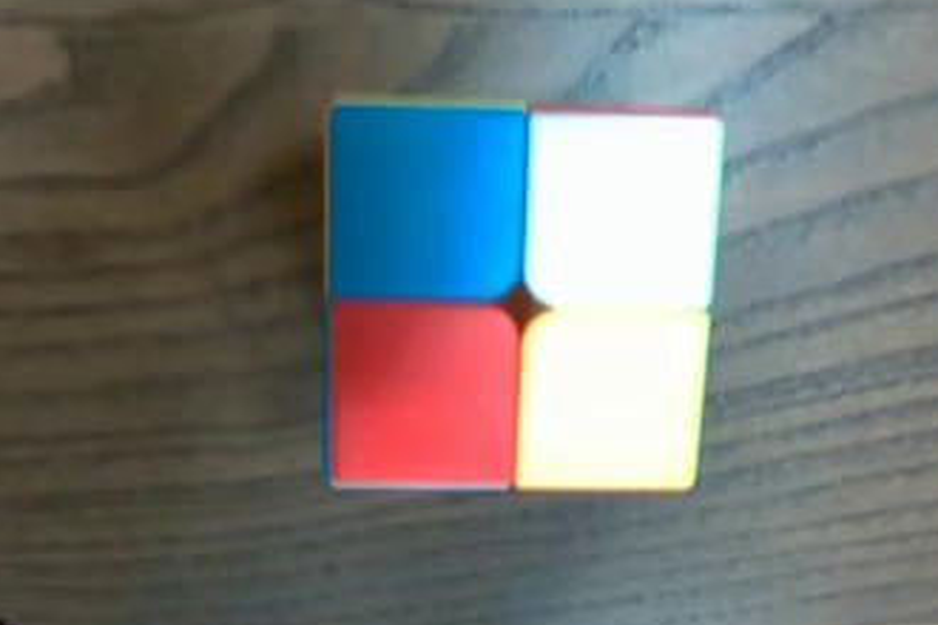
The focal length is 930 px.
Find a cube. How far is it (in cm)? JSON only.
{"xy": [518, 214], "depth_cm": 11.5}
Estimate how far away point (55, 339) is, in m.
0.166
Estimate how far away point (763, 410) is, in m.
0.176
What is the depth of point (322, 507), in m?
0.175
